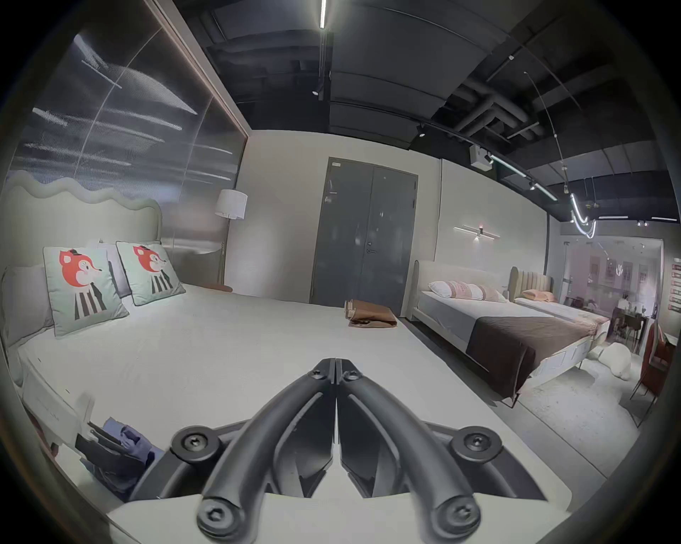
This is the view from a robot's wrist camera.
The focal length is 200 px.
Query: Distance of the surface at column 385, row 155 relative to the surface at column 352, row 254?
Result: Approximately 1.69 meters.
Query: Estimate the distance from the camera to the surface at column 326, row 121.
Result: Approximately 2.68 meters.
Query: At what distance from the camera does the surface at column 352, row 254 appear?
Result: Approximately 2.96 meters.
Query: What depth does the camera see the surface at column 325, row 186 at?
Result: Approximately 2.82 meters.
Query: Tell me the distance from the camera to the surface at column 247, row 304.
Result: Approximately 1.14 meters.
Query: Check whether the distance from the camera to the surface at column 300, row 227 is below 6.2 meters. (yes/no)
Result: Yes.
